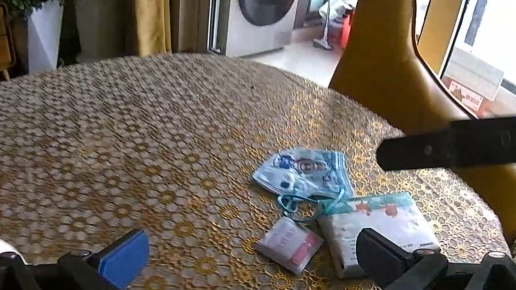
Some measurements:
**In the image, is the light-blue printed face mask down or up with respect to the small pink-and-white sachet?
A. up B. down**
A

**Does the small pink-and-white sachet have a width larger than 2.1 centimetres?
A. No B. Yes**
B

